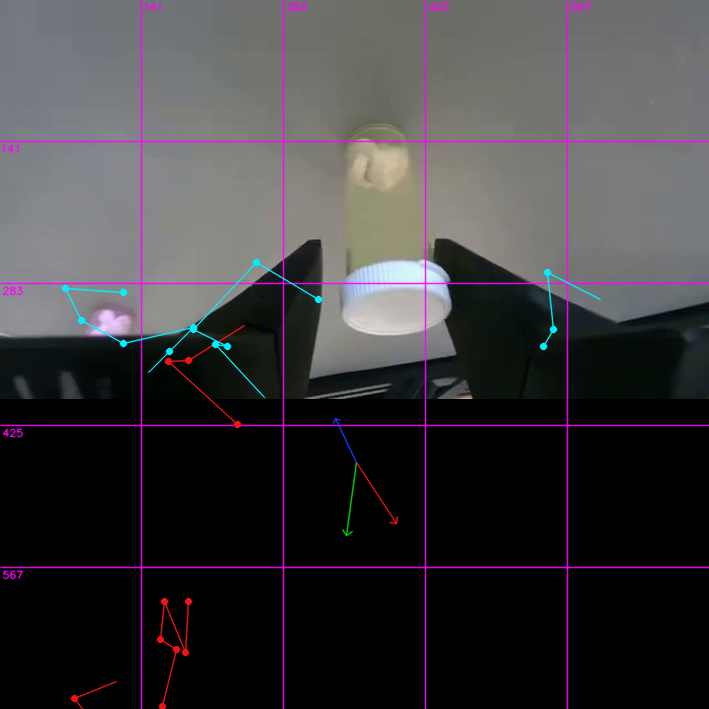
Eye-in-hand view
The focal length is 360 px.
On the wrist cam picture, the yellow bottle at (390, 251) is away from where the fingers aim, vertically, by 1.4 cm up.
